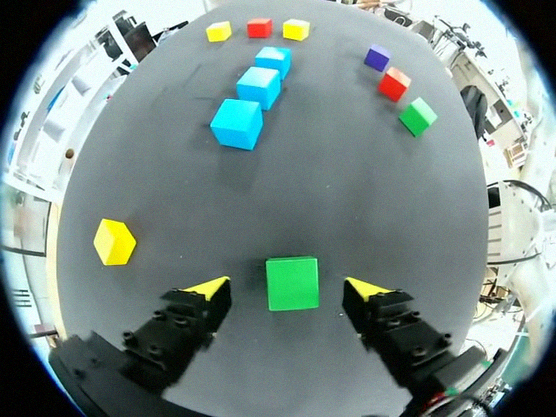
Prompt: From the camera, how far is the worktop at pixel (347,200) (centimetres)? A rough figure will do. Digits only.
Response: 14

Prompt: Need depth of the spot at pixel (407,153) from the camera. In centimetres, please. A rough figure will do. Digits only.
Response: 15

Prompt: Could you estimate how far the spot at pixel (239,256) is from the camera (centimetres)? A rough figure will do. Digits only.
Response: 13

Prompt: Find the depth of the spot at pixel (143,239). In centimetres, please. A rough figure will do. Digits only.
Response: 13

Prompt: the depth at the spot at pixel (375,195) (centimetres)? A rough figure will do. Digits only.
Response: 14

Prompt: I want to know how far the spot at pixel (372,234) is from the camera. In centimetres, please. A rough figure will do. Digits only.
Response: 13

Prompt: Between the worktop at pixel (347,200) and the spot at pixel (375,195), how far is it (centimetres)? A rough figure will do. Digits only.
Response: 3

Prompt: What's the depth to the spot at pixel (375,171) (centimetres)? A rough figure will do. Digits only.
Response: 14

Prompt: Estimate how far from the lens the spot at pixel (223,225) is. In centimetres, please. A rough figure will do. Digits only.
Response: 13

